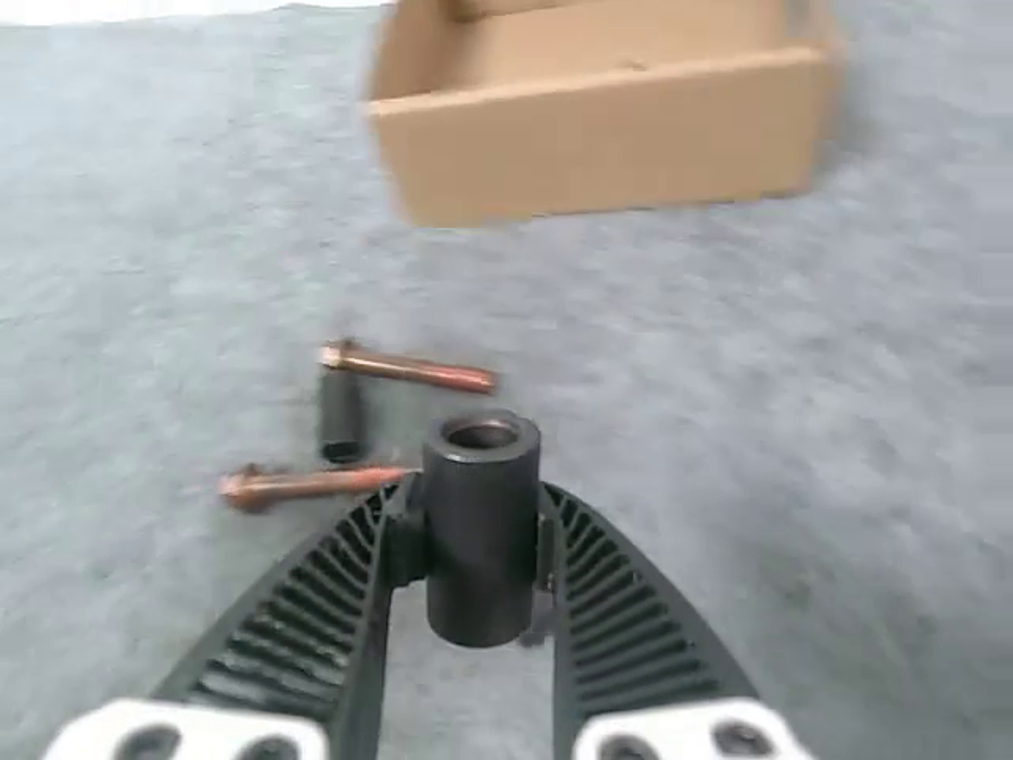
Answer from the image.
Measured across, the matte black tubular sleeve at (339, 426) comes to 17 mm.
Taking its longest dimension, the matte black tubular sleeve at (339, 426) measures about 38 mm.
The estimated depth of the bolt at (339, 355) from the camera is 299 mm.
